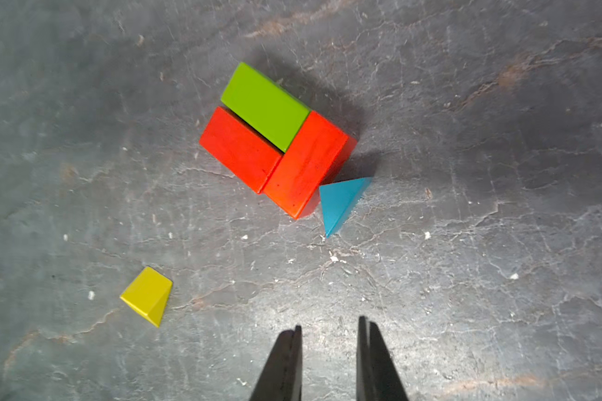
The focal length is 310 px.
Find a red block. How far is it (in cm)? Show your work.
Position in the image: (244, 152)
Endpoints: (208, 123), (271, 174)
Apparent size = √((271 - 208)² + (174 - 123)²) = 81 px
Real size ≈ 5.8 cm
Distance = focal length × real size / apparent size = 310 × 5.8 / 81 = 22.2 cm
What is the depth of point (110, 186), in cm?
28.6
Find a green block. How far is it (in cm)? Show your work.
Position in the image: (269, 109)
Endpoints: (250, 125), (277, 86)
Apparent size = √((277 - 250)² + (125 - 86)²) = 47 px
Real size ≈ 3.0 cm
Distance = focal length × real size / apparent size = 310 × 3.0 / 47 = 19.8 cm
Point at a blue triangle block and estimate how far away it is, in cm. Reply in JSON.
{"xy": [340, 194], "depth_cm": 19.7}
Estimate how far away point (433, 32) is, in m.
0.20
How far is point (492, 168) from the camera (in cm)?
19.1
